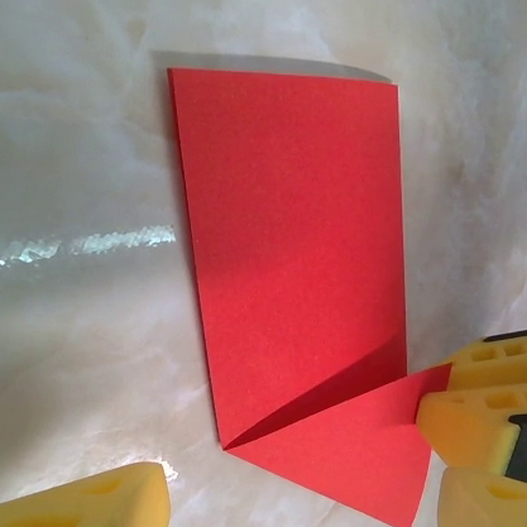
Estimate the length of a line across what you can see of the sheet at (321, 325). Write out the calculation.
Physical size ≈ 14.8 cm
Endpoints: (284, 74), (348, 506)
Apparent size = sqrt((348 - 284)^2 + (506 - 74)^2) = 437 px
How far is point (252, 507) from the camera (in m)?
0.150
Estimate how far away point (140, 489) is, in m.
0.080
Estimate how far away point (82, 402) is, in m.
0.105
